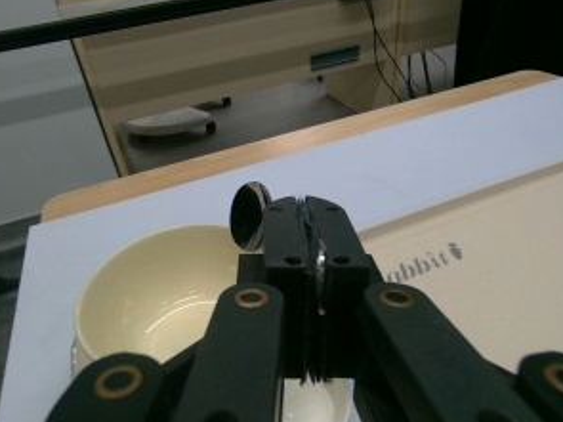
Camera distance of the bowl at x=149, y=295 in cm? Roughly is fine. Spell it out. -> twenty-eight centimetres
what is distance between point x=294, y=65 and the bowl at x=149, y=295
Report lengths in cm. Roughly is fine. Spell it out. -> one hundred forty-one centimetres
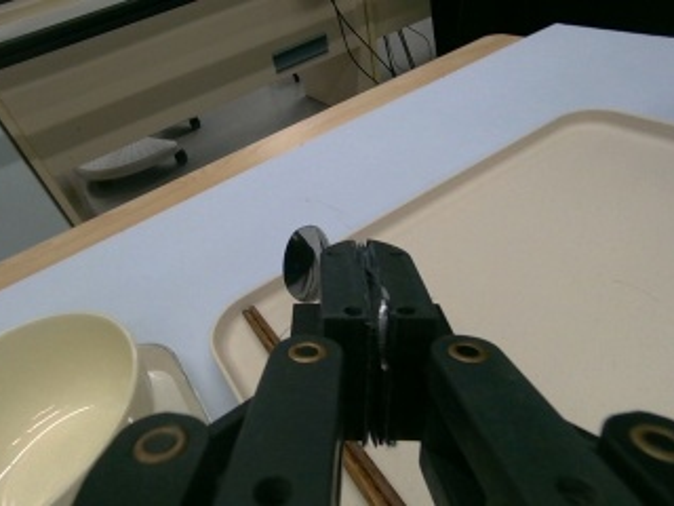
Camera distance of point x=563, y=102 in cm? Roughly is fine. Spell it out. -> forty-five centimetres
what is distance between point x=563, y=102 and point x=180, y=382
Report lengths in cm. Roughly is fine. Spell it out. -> forty-two centimetres
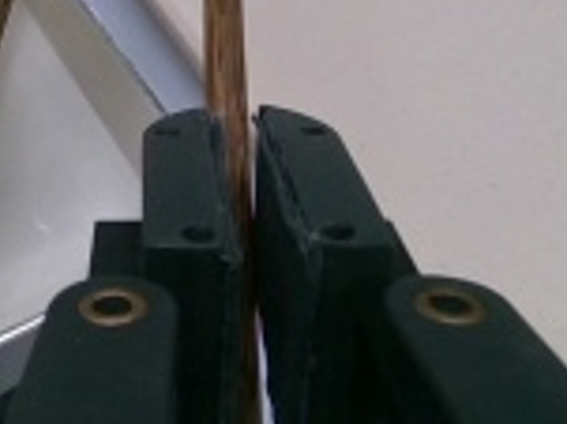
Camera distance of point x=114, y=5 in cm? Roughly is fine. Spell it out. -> twenty-one centimetres
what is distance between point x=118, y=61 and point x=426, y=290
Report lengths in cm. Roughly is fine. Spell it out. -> twelve centimetres
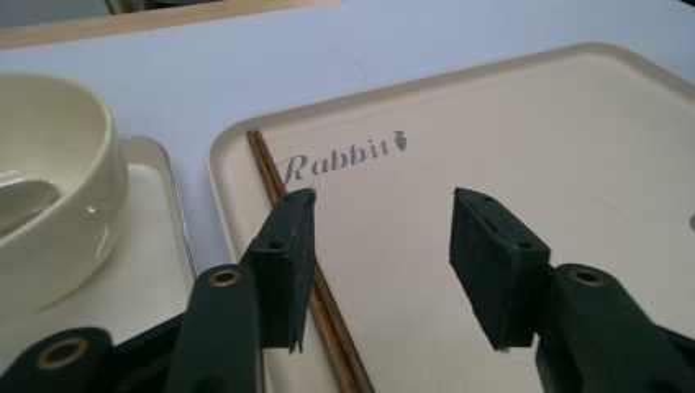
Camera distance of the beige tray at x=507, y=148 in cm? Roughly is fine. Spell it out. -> twenty-five centimetres
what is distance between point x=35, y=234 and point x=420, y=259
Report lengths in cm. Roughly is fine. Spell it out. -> sixteen centimetres
